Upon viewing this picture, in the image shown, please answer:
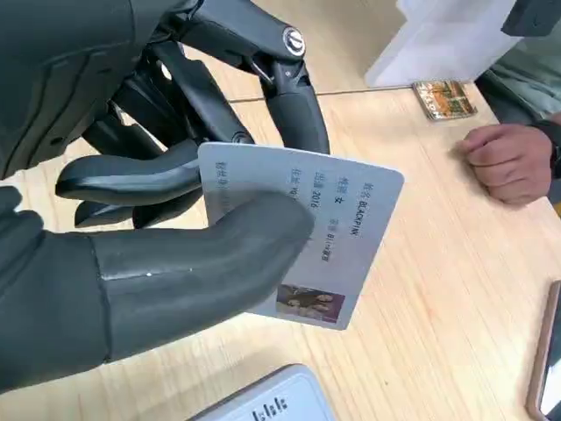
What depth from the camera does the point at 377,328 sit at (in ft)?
1.031

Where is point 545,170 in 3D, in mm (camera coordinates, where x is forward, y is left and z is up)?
(435, -303, 46)

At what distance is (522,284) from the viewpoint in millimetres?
406

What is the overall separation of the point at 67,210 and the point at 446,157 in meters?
0.388

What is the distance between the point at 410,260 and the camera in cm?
35.8

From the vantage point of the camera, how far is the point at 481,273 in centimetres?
38.8

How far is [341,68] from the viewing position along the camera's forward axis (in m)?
0.433

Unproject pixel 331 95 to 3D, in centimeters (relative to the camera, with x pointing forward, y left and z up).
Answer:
(40.9, -5.5, 12.3)

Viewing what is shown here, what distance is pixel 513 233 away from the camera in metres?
0.433

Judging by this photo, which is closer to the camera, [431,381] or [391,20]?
[431,381]

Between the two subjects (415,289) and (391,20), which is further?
(391,20)

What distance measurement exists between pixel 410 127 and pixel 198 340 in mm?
329

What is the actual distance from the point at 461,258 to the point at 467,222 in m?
0.048

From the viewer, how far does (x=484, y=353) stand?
348 millimetres

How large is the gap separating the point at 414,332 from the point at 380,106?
247mm

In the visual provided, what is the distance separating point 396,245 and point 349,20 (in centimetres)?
29.8

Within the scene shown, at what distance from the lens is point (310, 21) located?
449mm

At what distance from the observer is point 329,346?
0.291m

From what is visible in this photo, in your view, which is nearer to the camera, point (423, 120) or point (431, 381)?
point (431, 381)

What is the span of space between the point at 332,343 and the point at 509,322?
20.5 cm

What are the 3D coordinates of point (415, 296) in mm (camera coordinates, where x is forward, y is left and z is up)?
(344, -122, -77)
